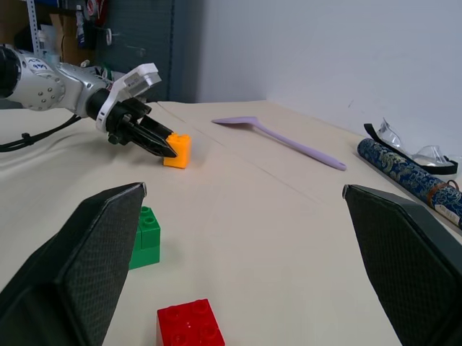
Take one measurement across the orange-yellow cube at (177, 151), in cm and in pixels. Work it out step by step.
True size ≈ 4.5 cm
Opposite edges: (175, 167), (180, 136)
Apparent size = √((180 − 175)² + (167 − 136)²) = 31 px
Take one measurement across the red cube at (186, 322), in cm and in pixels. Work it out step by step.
True size ≈ 3.2 cm
Opposite edges: (157, 322), (216, 322)
Apparent size = 216 − 157 = 59 px
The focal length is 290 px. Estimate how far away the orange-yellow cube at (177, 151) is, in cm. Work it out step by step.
Depth = focal length × true size ÷ apparent size = 290 × 4.5 ÷ 31 = 42.1 cm
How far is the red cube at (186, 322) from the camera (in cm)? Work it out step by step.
Depth = focal length × true size ÷ apparent size = 290 × 3.2 ÷ 59 = 15.7 cm
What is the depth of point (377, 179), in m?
0.48
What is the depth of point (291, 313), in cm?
20.9
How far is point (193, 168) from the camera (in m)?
0.42
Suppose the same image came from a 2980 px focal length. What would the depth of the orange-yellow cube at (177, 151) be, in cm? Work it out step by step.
Depth = focal length × true size ÷ apparent size = 2980 × 4.5 ÷ 31 = 432.6 cm
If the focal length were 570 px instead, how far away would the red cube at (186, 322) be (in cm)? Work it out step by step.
Depth = focal length × true size ÷ apparent size = 570 × 3.2 ÷ 59 = 30.9 cm
